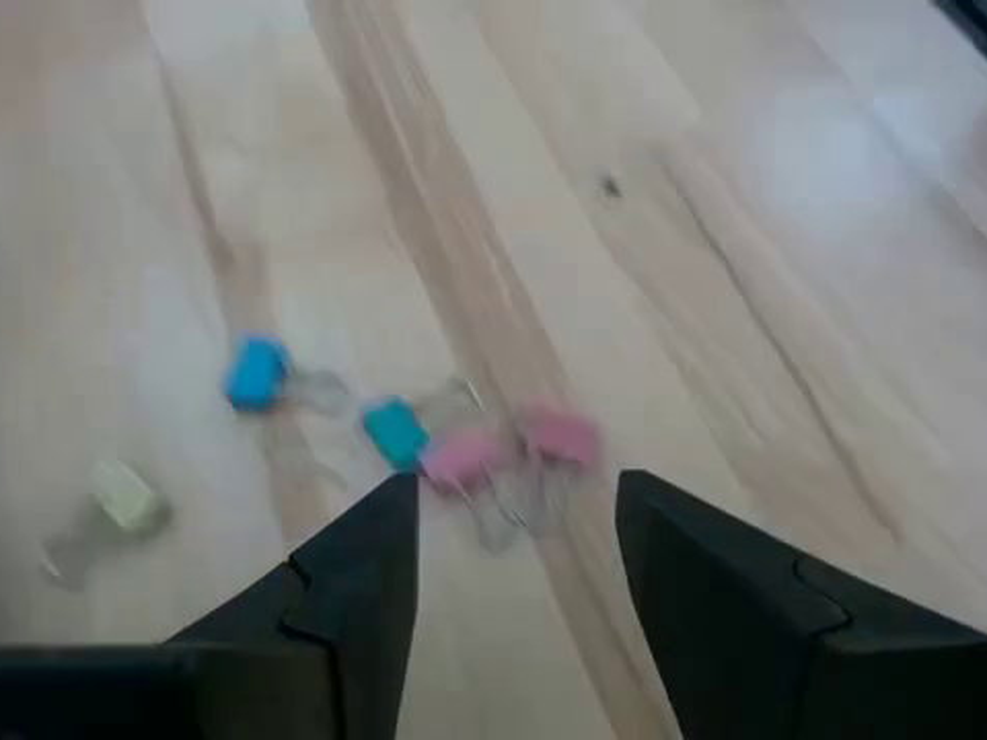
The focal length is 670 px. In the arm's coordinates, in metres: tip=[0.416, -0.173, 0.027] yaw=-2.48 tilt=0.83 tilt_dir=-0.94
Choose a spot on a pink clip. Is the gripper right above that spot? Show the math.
Pink clip: at (558, 432)
Where the gripper would land: (495, 542)
Offset right in the picture: about 0.014 m
Offset up in the picture: about 0.025 m
Picture right, in the arm's axes = (cos(yaw), sin(yaw)) = (cos(-2.48), sin(-2.48)) = (-0.789, -0.614)
Picture up, in the arm's axes = (-sin(yaw), cos(yaw)) = (0.614, -0.789)
Move = offset right * picture right + offset up * picture up = 0.014 * (-0.789, -0.614) + 0.025 * (0.614, -0.789) = (0.004, -0.028) m
Goal = tip + move = (0.416, -0.173) + (0.004, -0.028) = (0.420, -0.201) m
Length of the move = sqrt(0.004^2 + (-0.028)^2) = 0.028 m
Lined up (within 0.02 m)? 0.028 >= 0.02, so no
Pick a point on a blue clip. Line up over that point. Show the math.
Blue clip: at (262, 366)
Where the gripper would land: (495, 542)
Offset right in the picture: about -0.053 m
Offset up in the picture: about 0.038 m
Picture right, in the arm's axes = (cos(yaw), sin(yaw)) = (cos(-2.48), sin(-2.48)) = (-0.789, -0.614)
Picture up, in the arm's axes = (-sin(yaw), cos(yaw)) = (0.614, -0.789)
Move = offset right * picture right + offset up * picture up = -0.053 * (-0.789, -0.614) + 0.038 * (0.614, -0.789) = (0.065, 0.003) m
Goal = tip + move = (0.416, -0.173) + (0.065, 0.003) = (0.481, -0.170) m
Length of the move = sqrt(0.065^2 + 0.003^2) = 0.065 m
Lined up to begin with (within 0.02 m)? 0.065 >= 0.02, so no
